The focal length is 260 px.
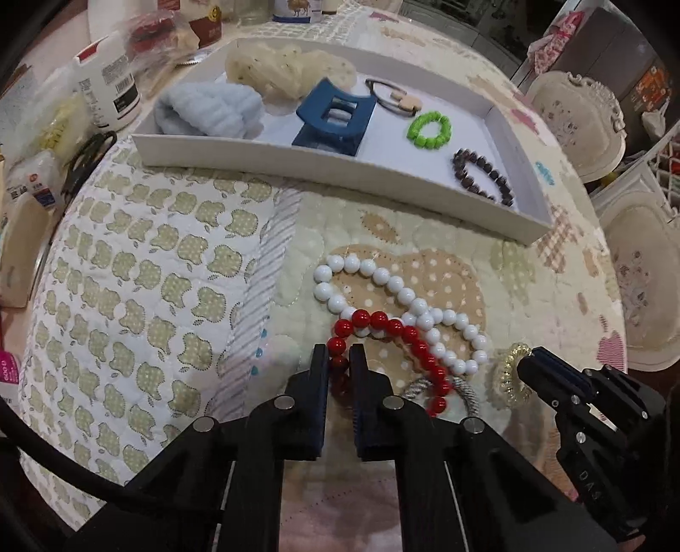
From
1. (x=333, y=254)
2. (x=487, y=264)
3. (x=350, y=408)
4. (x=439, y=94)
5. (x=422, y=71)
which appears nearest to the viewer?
(x=350, y=408)

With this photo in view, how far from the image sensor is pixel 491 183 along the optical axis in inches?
8.08

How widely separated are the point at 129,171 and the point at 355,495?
0.866 feet

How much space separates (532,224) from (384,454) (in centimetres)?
19.5

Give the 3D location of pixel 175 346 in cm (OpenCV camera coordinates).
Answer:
(-8.7, 3.2, 11.5)

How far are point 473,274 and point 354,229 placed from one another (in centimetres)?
9.0

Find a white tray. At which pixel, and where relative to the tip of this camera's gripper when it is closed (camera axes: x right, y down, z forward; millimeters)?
[297,165], offset (-25, -107, 15)

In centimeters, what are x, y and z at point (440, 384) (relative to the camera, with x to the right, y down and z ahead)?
(5.5, 5.5, 12.9)

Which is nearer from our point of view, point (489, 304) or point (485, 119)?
point (489, 304)

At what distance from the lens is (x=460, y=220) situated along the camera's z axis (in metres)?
0.180

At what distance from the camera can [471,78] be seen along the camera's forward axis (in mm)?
332

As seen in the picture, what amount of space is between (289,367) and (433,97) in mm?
328

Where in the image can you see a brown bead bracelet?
(484, 176)

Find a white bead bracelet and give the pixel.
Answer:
(382, 276)

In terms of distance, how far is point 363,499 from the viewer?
0.107 metres

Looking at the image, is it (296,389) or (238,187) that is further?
(238,187)

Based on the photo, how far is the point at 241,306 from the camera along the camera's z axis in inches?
5.11

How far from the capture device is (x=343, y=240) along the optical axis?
6.06 inches

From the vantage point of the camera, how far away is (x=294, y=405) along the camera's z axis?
0.257 ft

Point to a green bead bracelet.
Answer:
(429, 129)

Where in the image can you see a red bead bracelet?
(384, 320)

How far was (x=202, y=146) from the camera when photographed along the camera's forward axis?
0.419ft
